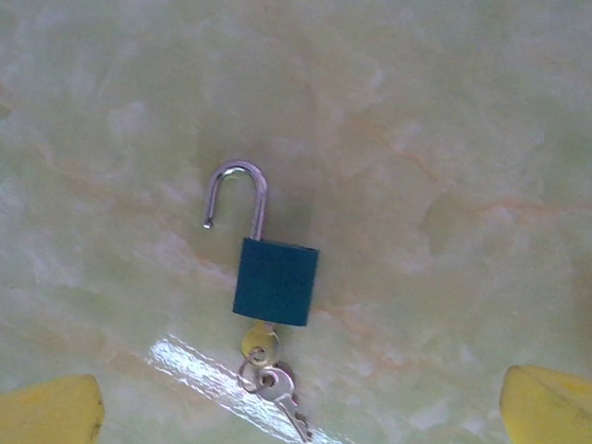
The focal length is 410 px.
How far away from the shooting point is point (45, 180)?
14.2 cm

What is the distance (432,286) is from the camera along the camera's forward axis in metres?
0.14

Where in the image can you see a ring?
[251,375]

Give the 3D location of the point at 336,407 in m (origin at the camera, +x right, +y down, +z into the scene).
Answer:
(0.014, 0.063, 0.139)

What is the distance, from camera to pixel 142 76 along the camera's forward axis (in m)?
0.14

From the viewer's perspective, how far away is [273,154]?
13.7 cm

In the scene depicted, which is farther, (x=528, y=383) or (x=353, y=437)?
(x=353, y=437)

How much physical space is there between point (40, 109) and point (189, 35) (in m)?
0.06

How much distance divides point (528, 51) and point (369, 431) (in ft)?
0.44

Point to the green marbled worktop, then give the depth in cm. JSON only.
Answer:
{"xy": [460, 102], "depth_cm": 13.2}

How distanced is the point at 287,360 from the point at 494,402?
7.0 centimetres

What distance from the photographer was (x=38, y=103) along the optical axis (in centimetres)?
14.1

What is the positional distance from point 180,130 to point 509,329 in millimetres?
127

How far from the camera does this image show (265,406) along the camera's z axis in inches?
5.55

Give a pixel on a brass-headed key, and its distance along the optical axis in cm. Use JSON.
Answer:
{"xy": [259, 344], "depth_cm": 13.8}

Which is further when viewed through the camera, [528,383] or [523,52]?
[523,52]

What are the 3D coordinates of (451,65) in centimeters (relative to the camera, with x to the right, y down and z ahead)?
(5.0, -5.0, 13.2)

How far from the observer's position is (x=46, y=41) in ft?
0.46

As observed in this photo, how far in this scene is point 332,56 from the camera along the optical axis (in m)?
0.13
